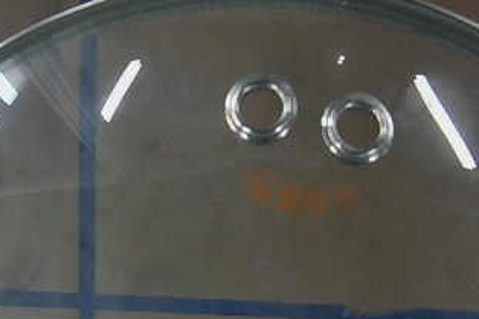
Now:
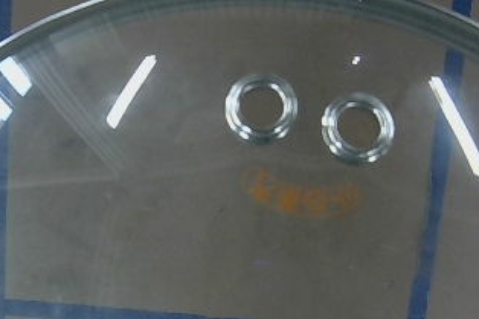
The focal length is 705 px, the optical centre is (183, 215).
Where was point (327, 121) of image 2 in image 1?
moved
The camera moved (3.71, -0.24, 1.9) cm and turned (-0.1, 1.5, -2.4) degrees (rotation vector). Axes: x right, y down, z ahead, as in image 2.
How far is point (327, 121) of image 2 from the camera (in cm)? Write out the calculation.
Same point in image 1: it moved, so can't triangulate
Depth by eye ≈ 28.1 cm
